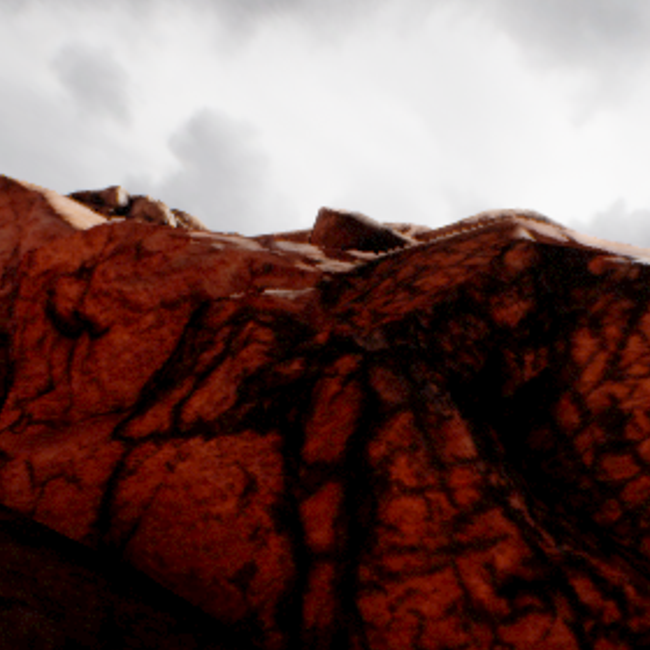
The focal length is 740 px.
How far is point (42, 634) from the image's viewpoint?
6487 mm

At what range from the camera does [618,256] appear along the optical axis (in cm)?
1163

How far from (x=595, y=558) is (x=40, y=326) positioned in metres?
10.8

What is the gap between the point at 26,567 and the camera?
318 inches

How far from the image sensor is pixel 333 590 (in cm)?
942

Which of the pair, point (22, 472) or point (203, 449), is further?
point (22, 472)

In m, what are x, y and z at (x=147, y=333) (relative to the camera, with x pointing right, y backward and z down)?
(-3.02, -13.07, 0.24)

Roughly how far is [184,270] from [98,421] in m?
3.12

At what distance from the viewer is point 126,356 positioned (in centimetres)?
1311

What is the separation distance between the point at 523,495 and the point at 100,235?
360 inches

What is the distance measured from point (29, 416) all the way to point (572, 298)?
9.47 meters

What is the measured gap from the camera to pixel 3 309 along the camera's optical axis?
18526 mm

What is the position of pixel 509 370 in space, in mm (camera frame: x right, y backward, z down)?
(2691, -10699, 710)

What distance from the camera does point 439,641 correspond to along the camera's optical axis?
861cm

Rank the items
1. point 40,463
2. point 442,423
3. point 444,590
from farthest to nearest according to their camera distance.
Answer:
point 40,463 → point 442,423 → point 444,590

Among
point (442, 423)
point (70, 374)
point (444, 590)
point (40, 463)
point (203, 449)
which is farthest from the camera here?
point (70, 374)

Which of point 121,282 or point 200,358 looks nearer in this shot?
point 200,358

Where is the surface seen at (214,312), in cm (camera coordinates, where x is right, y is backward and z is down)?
(-179, -1252, -11)

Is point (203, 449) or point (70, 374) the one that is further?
point (70, 374)

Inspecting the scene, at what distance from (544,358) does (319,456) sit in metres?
3.69

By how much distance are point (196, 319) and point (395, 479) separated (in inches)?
194

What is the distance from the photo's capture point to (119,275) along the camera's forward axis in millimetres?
13913

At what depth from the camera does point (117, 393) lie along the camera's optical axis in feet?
42.2
